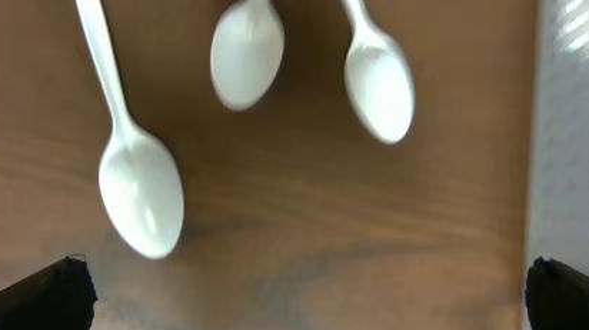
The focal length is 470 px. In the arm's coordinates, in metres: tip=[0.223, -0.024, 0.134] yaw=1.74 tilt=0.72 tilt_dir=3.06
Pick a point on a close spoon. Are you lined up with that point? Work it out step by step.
Close spoon: at (137, 170)
Going straight down, the gripper lands at: (242, 252)
Gap right in the picture ≈ -0.052 m
Gap up in the picture ≈ 0.038 m
Picture right, in the arm's axes = (cos(yaw), sin(yaw)) = (cos(1.74), sin(1.74)) = (-0.168, 0.986)
Picture up, in the arm's axes = (-sin(yaw), cos(yaw)) = (-0.986, -0.168)
Move = gap right × picture right + gap up × picture up = -0.052 × (-0.168, 0.986) + 0.038 × (-0.986, -0.168) = (-0.029, -0.058) m
Goal = tip + move = (0.223, -0.024) + (-0.029, -0.058) = (0.194, -0.082) m
Distance to move = √((-0.029)² + (-0.058)²) = 0.065 m
Lined up (within 0.02 m)? 0.065 ≥ 0.02, so no
